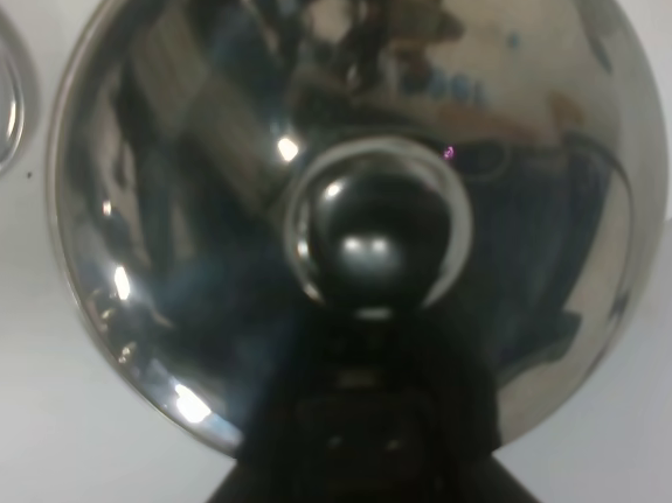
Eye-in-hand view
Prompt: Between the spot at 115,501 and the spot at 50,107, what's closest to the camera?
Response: spot at 50,107

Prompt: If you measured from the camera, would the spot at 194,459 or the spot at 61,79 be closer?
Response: spot at 61,79

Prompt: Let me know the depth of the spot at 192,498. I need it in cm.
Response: 48

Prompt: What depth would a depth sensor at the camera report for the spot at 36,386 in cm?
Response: 31

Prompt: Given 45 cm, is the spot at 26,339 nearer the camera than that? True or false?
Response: True

